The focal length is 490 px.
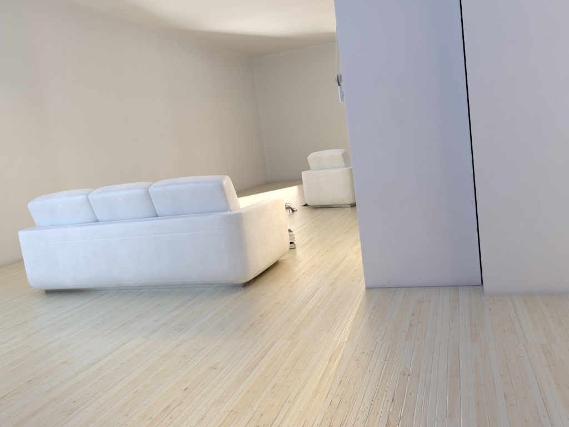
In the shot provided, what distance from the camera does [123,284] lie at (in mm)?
3925

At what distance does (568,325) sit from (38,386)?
2536 mm

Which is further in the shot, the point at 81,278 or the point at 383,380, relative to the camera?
the point at 81,278

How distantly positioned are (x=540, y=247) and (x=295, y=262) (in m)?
2.03

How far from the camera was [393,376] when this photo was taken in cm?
203

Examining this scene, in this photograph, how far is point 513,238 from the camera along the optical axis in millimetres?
2732

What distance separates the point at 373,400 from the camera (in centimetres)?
187

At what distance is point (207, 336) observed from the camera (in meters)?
2.76

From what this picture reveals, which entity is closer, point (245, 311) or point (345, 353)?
point (345, 353)

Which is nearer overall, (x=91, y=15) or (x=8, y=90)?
(x=8, y=90)

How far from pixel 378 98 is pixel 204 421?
209 cm

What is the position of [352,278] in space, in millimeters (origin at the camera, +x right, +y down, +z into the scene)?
(485, 466, 3514)

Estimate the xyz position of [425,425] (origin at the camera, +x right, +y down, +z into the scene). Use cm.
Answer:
(48, 72, 167)

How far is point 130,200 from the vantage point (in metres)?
3.84

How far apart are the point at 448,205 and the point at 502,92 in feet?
2.36

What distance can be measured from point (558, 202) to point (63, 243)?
3.56m

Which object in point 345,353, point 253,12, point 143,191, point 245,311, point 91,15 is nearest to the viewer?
point 345,353

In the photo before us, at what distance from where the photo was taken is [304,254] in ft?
14.7

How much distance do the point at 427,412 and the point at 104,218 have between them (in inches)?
121

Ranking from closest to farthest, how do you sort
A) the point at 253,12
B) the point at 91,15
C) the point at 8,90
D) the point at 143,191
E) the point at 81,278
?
the point at 143,191 < the point at 81,278 < the point at 8,90 < the point at 91,15 < the point at 253,12

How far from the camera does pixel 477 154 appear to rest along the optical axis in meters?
2.72

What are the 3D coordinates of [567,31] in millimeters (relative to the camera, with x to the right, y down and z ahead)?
(1428, -915, 2486)

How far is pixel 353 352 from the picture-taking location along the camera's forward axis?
2309 mm
